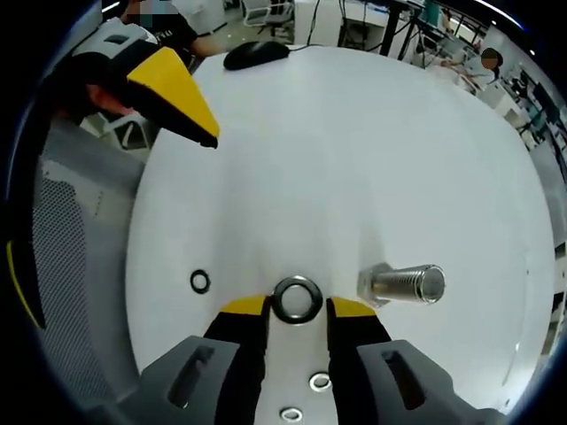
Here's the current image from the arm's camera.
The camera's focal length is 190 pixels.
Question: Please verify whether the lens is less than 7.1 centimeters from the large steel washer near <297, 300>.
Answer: Nope

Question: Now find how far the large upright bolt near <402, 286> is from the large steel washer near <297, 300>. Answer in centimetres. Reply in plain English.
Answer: A straight line from the large steel washer near <297, 300> to the large upright bolt near <402, 286> would be 7.3 centimeters long.

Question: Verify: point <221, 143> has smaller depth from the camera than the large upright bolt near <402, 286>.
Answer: Nope

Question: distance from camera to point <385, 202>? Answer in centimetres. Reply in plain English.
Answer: The scene depth at point <385, 202> is 14.5 centimeters.

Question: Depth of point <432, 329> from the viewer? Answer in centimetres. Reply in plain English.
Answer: The camera is separated from point <432, 329> by 10.7 centimeters.

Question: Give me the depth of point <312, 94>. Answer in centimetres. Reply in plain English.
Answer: From where the picture was taken, point <312, 94> is about 19.2 centimeters away.

